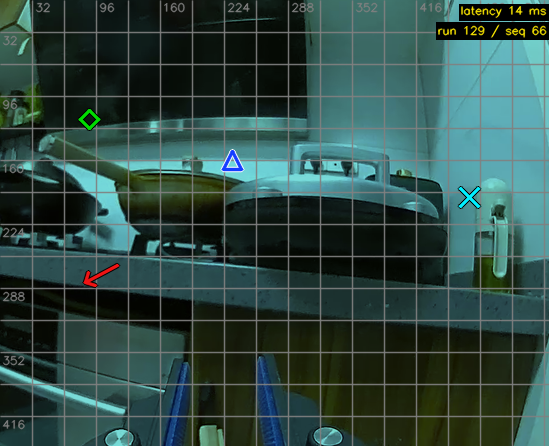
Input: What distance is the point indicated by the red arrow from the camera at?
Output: About 0.411 meters
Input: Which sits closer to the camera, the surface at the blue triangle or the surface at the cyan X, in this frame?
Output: The surface at the cyan X
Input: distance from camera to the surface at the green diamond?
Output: About 1.058 meters
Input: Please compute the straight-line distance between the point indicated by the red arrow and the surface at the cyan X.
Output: About 0.694 meters
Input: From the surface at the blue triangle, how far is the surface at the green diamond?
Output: About 0.502 meters
